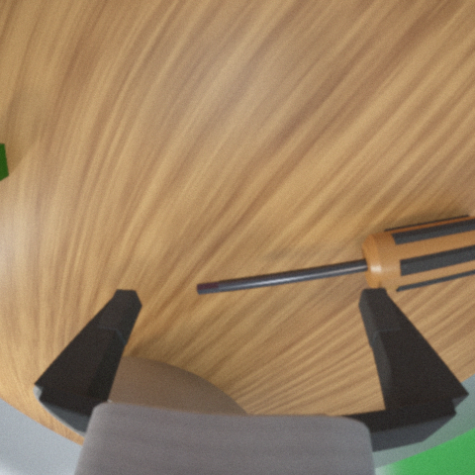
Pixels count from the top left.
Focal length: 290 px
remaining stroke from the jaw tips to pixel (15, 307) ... 3 cm.
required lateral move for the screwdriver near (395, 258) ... Right.
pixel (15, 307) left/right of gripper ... Left.
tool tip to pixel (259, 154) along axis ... 3 cm.
